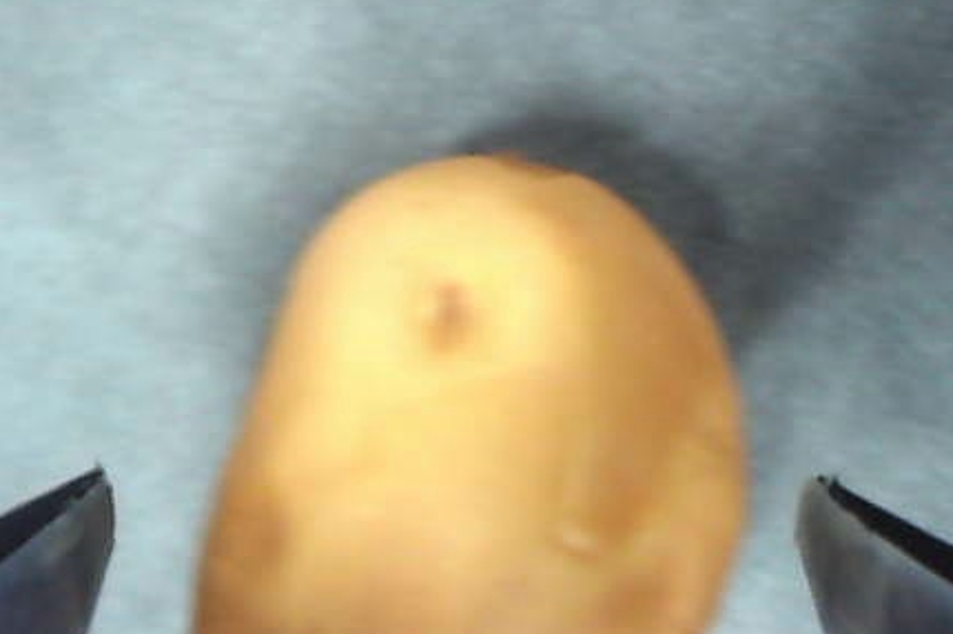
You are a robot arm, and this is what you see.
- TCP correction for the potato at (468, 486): Left by 0.1 cm and up by 2.0 cm
